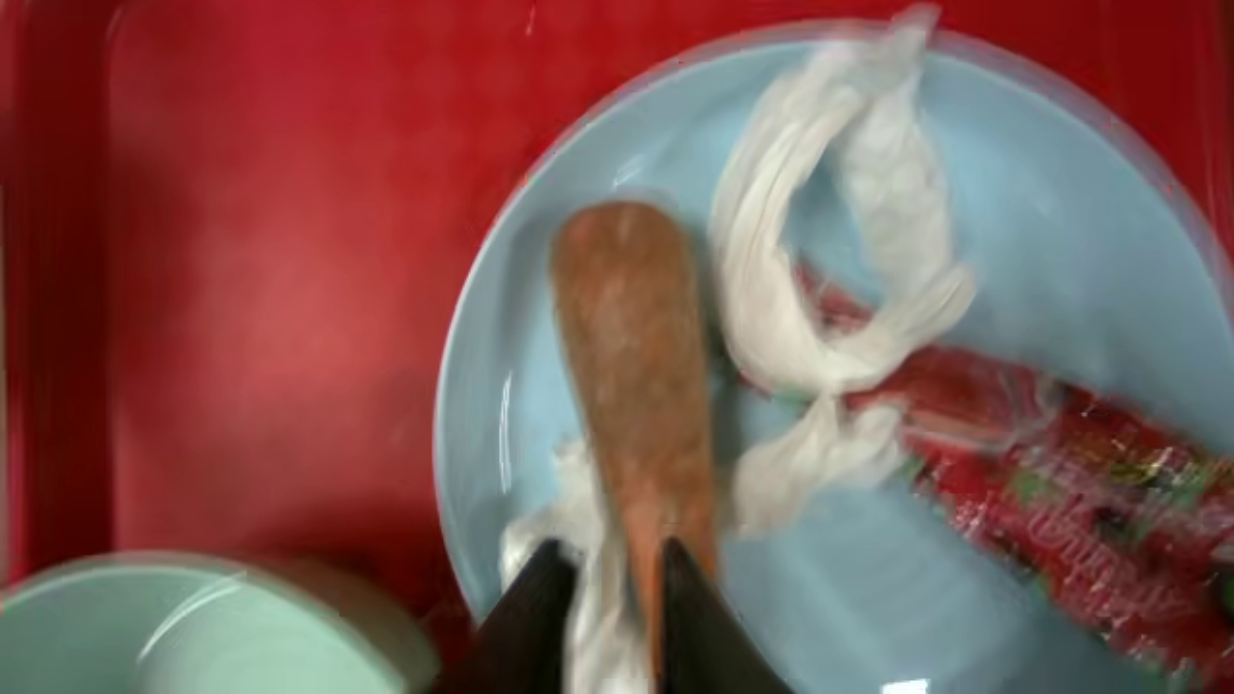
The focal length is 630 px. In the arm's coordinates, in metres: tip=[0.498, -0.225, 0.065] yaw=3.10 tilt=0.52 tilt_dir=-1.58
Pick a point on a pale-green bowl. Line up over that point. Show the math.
Pale-green bowl: pixel (134, 627)
Where the gripper would land: (615, 520)
Gap right in the picture ≈ -0.113 m
Gap up in the picture ≈ -0.031 m
Picture right, in the arm's axes = (cos(yaw), sin(yaw)) = (cos(3.10), sin(3.10)) = (-0.999, 0.042)
Picture up, in the arm's axes = (-sin(yaw), cos(yaw)) = (-0.042, -0.999)
Move = gap right × picture right + gap up × picture up = -0.113 × (-0.999, 0.042) + (-0.031) × (-0.042, -0.999) = (0.114, 0.026) m
New position = tip + move = (0.498, -0.225) + (0.114, 0.026) = (0.612, -0.199) m
Distance to move = √(0.114² + 0.026²) = 0.117 m
Lined up before the move (within 0.02 m)? 0.117 ≥ 0.02, so no
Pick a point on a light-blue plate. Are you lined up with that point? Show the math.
Light-blue plate: pixel (1080, 347)
Where the gripper would land: (615, 520)
Gap right in the picture ≈ 0.113 m
Gap up in the picture ≈ 0.039 m
Picture right, in the arm's axes = (cos(yaw), sin(yaw)) = (cos(3.10), sin(3.10)) = (-0.999, 0.042)
Picture up, in the arm's axes = (-sin(yaw), cos(yaw)) = (-0.042, -0.999)
Move = gap right × picture right + gap up × picture up = 0.113 × (-0.999, 0.042) + 0.039 × (-0.042, -0.999) = (-0.115, -0.034) m
New position = tip + move = (0.498, -0.225) + (-0.115, -0.034) = (0.383, -0.259) m
Distance to move = √((-0.115)² + (-0.034)²) = 0.120 m
Lined up (within 0.02 m)? 0.120 ≥ 0.02, so no
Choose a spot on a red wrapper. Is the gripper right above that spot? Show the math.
Red wrapper: pixel (1080, 480)
Where the gripper would land: (615, 520)
Gap right in the picture ≈ 0.107 m
Gap up in the picture ≈ 0.007 m
Picture right, in the arm's axes = (cos(yaw), sin(yaw)) = (cos(3.10), sin(3.10)) = (-0.999, 0.042)
Picture up, in the arm's axes = (-sin(yaw), cos(yaw)) = (-0.042, -0.999)
Move = gap right × picture right + gap up × picture up = 0.107 × (-0.999, 0.042) + 0.007 × (-0.042, -0.999) = (-0.107, -0.002) m
New position = tip + move = (0.498, -0.225) + (-0.107, -0.002) = (0.391, -0.227) m
Distance to move = √((-0.107)² + (-0.002)²) = 0.107 m
Lined up (within 0.02 m)? 0.107 ≥ 0.02, so no
